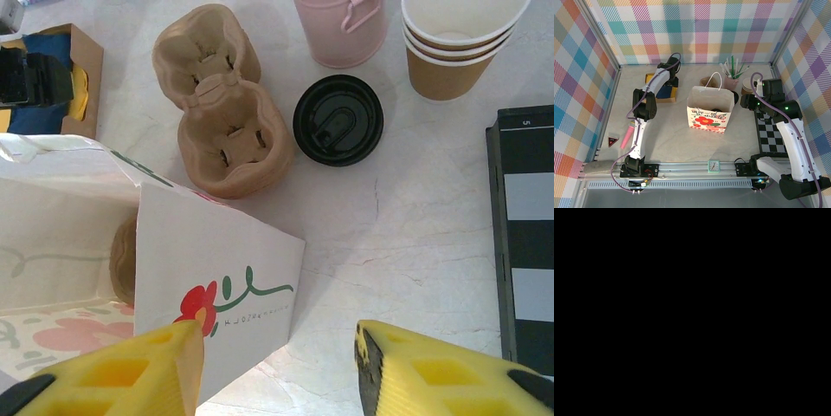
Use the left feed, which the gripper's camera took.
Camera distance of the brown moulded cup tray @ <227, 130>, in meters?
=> 0.376 m
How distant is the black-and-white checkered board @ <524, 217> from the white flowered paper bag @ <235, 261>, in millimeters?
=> 242 mm
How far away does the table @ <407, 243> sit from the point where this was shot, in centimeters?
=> 34.0 cm
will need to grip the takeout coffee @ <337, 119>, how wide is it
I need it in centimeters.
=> 9.0 cm
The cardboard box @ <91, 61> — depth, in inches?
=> 19.9 in
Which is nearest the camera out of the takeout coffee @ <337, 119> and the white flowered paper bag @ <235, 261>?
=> the white flowered paper bag
